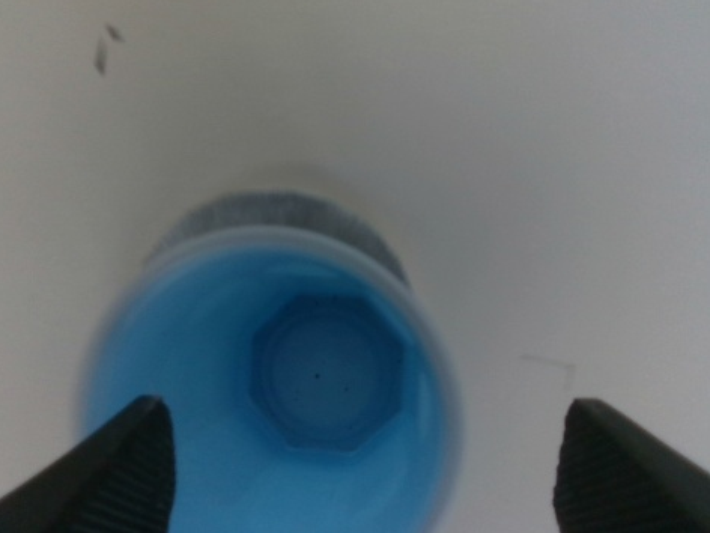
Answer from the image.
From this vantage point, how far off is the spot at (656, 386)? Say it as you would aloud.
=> Nineteen centimetres.
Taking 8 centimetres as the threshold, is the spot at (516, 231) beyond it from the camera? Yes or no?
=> Yes.
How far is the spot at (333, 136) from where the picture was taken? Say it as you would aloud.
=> Twenty centimetres.
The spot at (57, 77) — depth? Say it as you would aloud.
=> Twenty centimetres.
